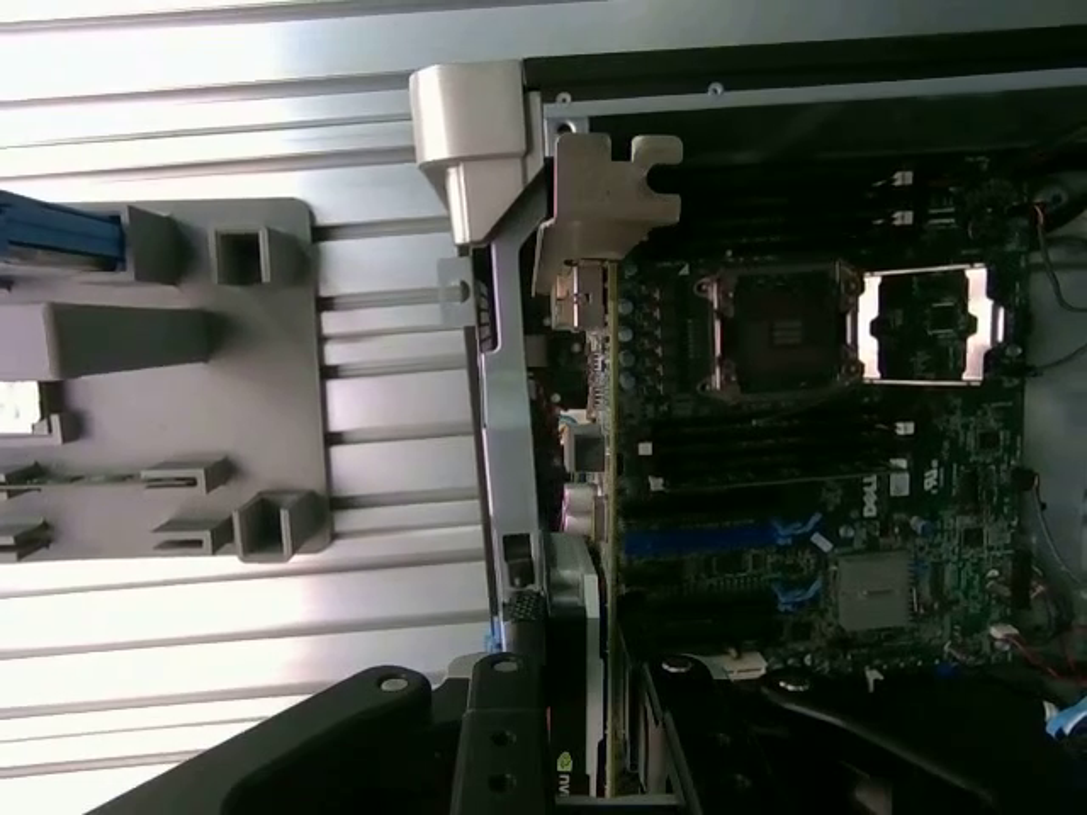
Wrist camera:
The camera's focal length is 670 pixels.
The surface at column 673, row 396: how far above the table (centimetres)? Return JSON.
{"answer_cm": 1.9}
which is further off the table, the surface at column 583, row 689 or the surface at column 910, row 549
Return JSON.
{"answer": "surface at column 583, row 689"}
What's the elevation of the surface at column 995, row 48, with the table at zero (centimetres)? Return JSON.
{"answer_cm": 16.6}
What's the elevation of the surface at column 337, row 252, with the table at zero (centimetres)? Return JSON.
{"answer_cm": 0.0}
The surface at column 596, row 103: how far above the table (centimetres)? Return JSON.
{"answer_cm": 16.7}
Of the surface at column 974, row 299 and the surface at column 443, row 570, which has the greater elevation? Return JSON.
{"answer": "surface at column 974, row 299"}
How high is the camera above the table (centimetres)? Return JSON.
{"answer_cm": 39.6}
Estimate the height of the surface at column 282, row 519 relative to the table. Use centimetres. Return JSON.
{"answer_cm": 4.3}
